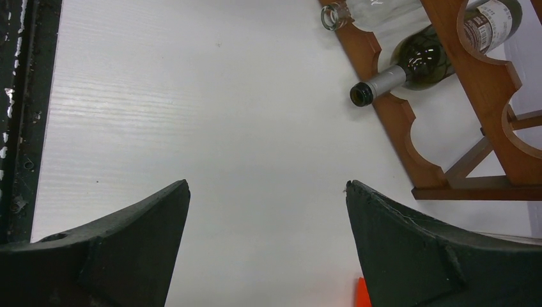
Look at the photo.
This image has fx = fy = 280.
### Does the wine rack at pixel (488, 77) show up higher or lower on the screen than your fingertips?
In the image, the wine rack at pixel (488, 77) appears higher than the fingertips.

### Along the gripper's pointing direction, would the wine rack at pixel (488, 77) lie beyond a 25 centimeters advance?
No

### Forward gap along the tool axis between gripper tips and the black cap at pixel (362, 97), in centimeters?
That'd be 17.8 centimeters.

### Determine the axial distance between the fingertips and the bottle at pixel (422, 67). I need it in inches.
Close to 8.7 inches.

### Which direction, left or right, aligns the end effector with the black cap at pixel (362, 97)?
That's right.

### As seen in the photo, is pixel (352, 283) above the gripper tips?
No.

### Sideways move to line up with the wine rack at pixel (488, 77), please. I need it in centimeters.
From here, 20.2 centimeters right.

